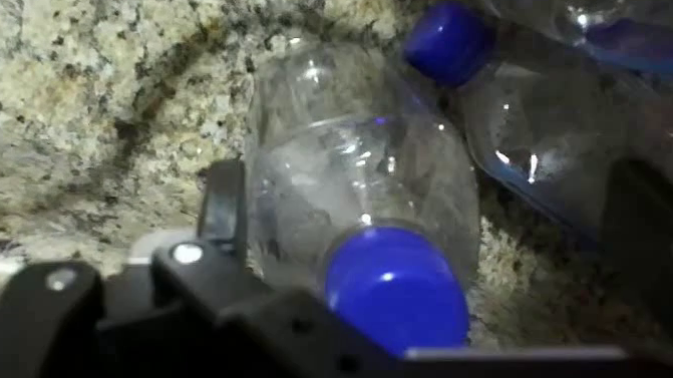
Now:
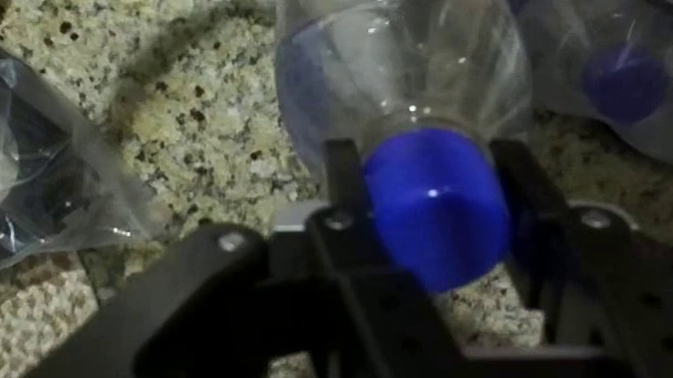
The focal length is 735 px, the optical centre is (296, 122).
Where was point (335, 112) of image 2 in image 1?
moved
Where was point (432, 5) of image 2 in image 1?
moved
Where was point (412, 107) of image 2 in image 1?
moved
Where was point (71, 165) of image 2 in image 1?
out of view
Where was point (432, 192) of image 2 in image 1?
moved
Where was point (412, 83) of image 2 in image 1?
moved
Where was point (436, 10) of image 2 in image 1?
moved
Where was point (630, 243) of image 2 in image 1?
on the gripper
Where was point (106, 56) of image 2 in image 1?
out of view
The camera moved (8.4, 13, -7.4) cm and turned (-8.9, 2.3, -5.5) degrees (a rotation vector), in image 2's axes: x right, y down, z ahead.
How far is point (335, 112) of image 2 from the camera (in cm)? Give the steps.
In image 1: it moved, so can't triangulate
Depth by eye ≈ 17.3 cm
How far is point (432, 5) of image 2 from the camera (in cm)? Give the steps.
In image 1: it moved, so can't triangulate
Depth by eye ≈ 17.9 cm
